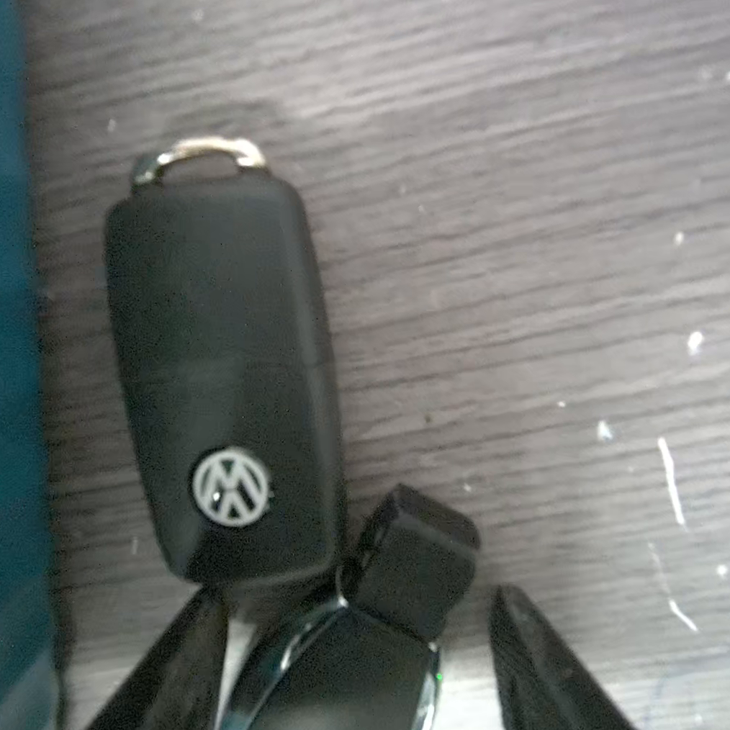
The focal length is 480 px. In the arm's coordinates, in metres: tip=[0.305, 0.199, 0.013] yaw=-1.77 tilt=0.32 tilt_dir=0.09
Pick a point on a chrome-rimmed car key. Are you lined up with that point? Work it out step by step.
Chrome-rimmed car key: pixel (338, 691)
Where the gripper would land: (378, 608)
Gap right in the image ≈ -0.005 m
Gap up in the image ≈ -0.003 m
Image right, in the arm's axes = (cos(yaw), sin(yaw)) = (cos(-1.77), sin(-1.77)) = (-0.198, -0.980)
Image up, in the arm's axes = (-sin(yaw), cos(yaw)) = (0.980, -0.198)
Move = gap right × image right + gap up × image up = -0.005 × (-0.198, -0.980) + (-0.003) × (0.980, -0.198) = (-0.002, 0.005) m
Goal = tip + move = (0.305, 0.199) + (-0.002, 0.005) = (0.303, 0.204) m
Length of the move = √((-0.002)² + 0.005²) = 0.005 m
Lined up (within 0.02 m)? 0.005 < 0.02, so yes
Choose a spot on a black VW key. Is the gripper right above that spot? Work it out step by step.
Black VW key: pixel (227, 385)
Where the gripper would land: (378, 608)
Gap right in the image ≈ -0.023 m
Gap up in the image ≈ 0.044 m
Image right, in the arm's axes = (cos(yaw), sin(yaw)) = (cos(-1.77), sin(-1.77)) = (-0.198, -0.980)
Image up, in the arm's axes = (-sin(yaw), cos(yaw)) = (0.980, -0.198)
Move = gap right × image right + gap up × image up = -0.023 × (-0.198, -0.980) + 0.044 × (0.980, -0.198) = (0.048, 0.014) m
Goal = tip + move = (0.305, 0.199) + (0.048, 0.014) = (0.353, 0.213) m
Length of the move = √(0.048² + 0.014²) = 0.050 m
Lined up (within 0.02 m)? 0.050 ≥ 0.02, so no
